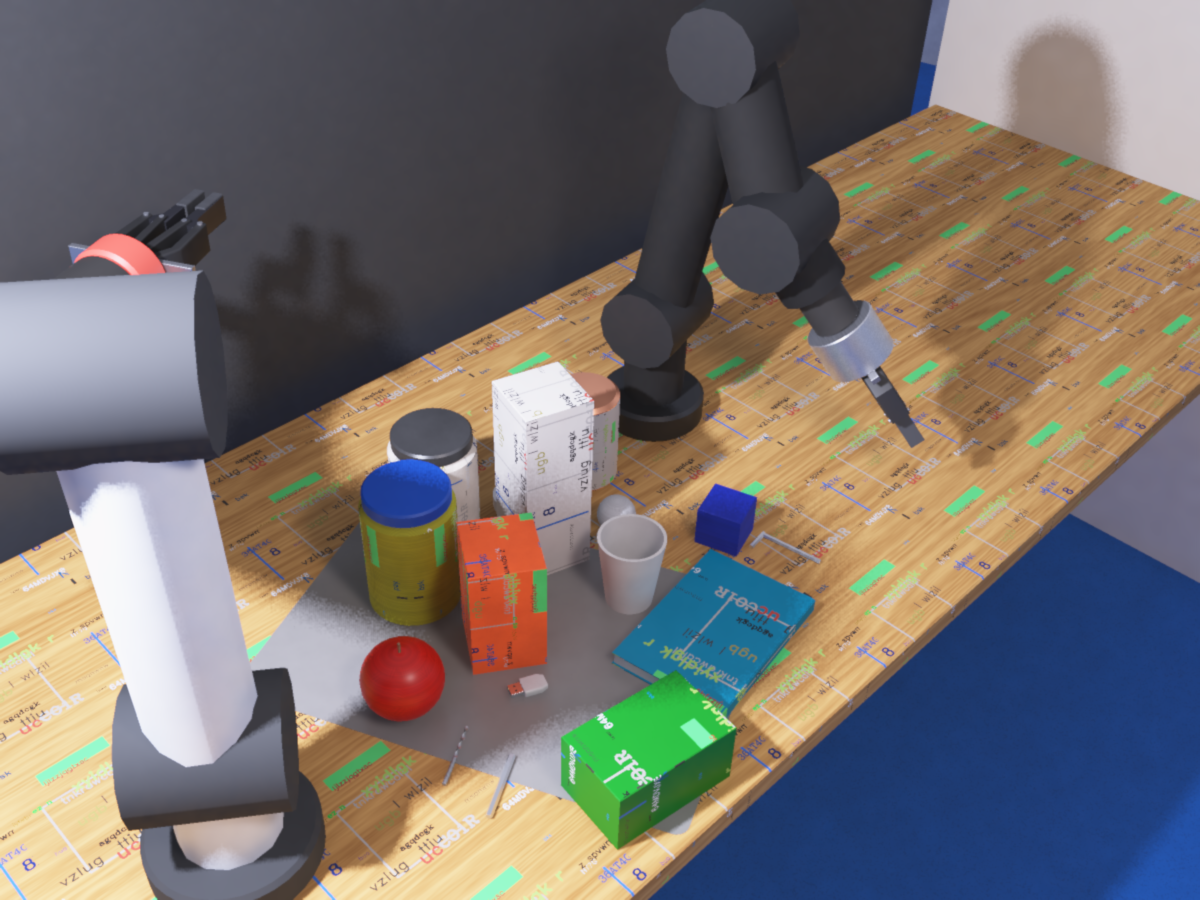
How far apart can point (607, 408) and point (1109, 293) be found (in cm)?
80.8

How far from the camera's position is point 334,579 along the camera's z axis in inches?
48.67

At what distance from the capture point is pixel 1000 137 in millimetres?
2069

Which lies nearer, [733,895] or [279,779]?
[279,779]

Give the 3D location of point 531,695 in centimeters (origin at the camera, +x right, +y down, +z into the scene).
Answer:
(-6.1, 21.9, 112.6)

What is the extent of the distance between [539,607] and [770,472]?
14.99 inches

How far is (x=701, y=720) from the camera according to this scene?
3.378 ft

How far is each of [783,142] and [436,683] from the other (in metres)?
0.57

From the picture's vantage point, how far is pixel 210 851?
0.93 m

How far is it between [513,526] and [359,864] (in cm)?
31.0

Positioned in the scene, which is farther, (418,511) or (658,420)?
(658,420)

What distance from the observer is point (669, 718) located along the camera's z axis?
103.0cm

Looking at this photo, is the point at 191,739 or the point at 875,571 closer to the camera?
the point at 191,739

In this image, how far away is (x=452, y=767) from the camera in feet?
3.48

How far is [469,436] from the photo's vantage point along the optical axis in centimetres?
122.7

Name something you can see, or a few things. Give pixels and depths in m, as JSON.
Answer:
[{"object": "jar", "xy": [410, 542], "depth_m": 1.117}, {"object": "book", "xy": [716, 630], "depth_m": 1.176}]

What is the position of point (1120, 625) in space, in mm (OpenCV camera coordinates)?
(874, 295, 2118)

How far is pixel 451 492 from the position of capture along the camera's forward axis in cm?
113.8
